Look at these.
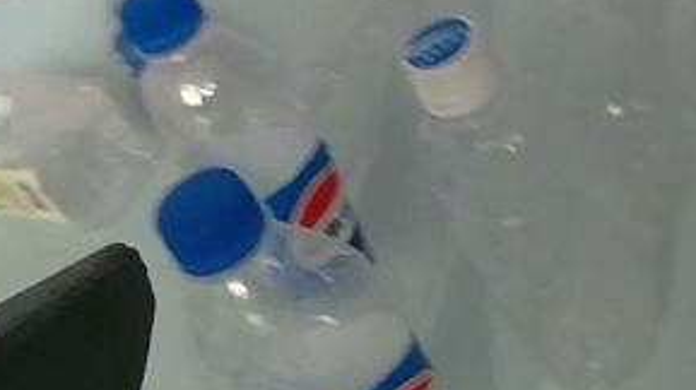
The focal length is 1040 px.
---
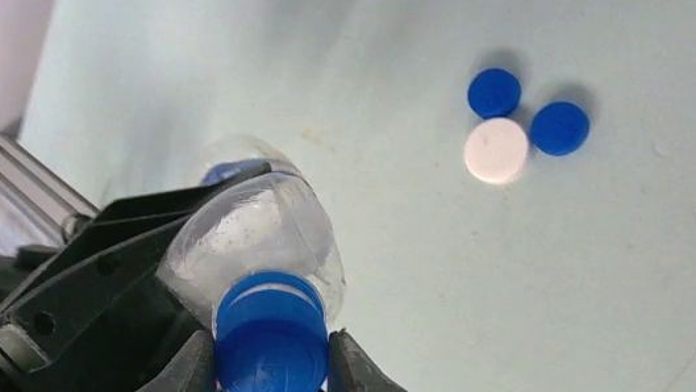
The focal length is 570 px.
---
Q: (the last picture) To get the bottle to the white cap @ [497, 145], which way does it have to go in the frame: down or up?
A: Up
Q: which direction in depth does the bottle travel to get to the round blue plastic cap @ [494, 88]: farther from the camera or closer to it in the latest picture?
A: Farther
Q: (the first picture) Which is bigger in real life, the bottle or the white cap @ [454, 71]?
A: The bottle
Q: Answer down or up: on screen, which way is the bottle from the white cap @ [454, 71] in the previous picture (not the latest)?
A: Down
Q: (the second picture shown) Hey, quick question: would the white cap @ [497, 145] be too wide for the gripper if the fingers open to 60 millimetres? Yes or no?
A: No
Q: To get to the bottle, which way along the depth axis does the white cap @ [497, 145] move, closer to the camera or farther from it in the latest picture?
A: Closer
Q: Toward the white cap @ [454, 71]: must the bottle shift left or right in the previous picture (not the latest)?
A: Right
